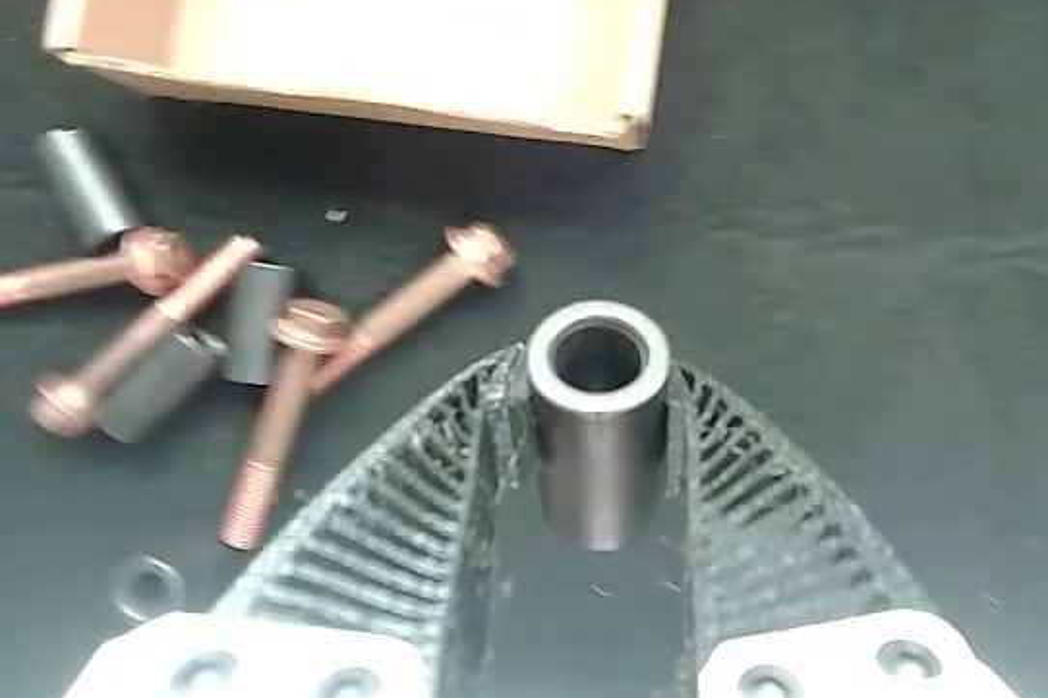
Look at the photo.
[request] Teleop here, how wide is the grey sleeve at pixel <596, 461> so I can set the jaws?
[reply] 18mm.
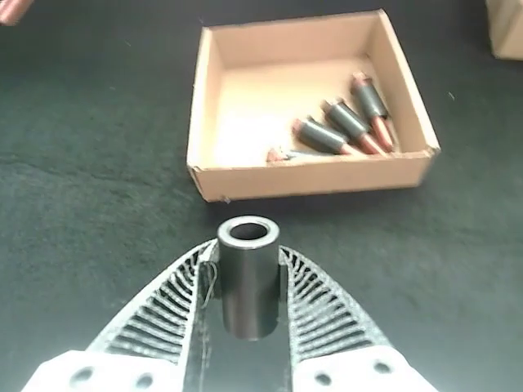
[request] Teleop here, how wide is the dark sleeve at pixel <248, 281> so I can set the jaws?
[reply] 20mm.
